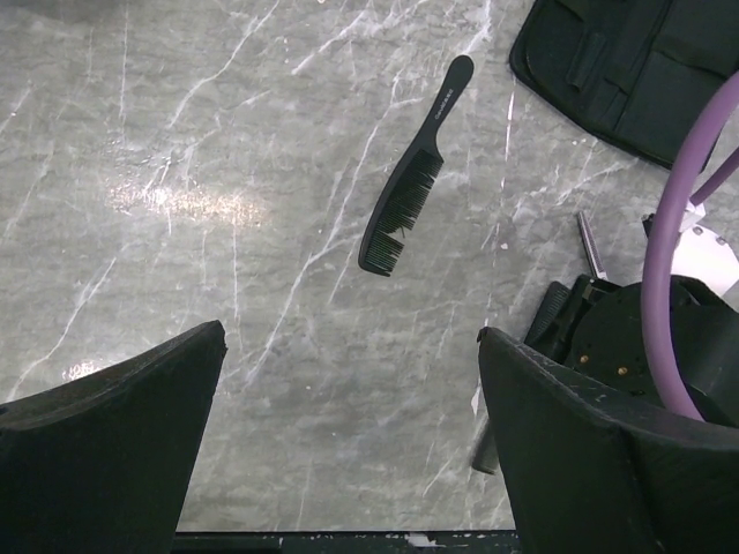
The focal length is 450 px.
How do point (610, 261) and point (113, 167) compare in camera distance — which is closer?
point (113, 167)

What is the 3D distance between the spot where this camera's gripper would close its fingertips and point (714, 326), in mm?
140

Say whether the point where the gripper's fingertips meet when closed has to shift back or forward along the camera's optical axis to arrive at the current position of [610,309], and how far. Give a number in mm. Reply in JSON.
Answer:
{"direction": "forward", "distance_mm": 69}

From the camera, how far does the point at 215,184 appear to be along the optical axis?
0.345m

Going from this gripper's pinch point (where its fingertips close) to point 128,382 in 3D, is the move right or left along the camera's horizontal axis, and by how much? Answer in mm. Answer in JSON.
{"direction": "left", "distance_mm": 43}

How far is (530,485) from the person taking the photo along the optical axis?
0.335 feet

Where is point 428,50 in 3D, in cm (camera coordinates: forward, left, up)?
(38.3, -5.2, 19.6)

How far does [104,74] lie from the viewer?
0.326 metres

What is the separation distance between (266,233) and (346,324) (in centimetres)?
9.7

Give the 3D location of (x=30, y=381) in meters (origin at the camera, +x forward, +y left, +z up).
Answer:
(0.318, 0.240, -0.072)

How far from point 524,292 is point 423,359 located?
112 millimetres

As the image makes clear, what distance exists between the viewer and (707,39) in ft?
1.393

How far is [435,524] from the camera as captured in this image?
0.391 metres

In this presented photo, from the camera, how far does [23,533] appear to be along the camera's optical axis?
6.8cm

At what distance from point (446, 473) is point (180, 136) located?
35.2cm

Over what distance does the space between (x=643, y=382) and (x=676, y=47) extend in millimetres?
399

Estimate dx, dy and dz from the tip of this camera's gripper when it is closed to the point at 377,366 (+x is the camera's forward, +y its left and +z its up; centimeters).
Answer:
(22.7, -1.3, -5.4)

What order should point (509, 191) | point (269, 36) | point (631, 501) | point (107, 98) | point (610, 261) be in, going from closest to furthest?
point (631, 501) < point (107, 98) < point (269, 36) < point (509, 191) < point (610, 261)

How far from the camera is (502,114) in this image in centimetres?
40.1

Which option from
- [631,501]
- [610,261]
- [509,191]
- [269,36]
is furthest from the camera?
[610,261]

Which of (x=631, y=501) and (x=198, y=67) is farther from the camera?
(x=198, y=67)

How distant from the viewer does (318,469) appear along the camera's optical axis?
1.203 ft

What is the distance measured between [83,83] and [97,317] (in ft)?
0.557

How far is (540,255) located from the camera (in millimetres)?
411

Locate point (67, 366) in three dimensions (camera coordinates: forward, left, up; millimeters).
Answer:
(323, 217, -63)

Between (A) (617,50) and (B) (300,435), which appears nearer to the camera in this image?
(B) (300,435)

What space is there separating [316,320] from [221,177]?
0.134m
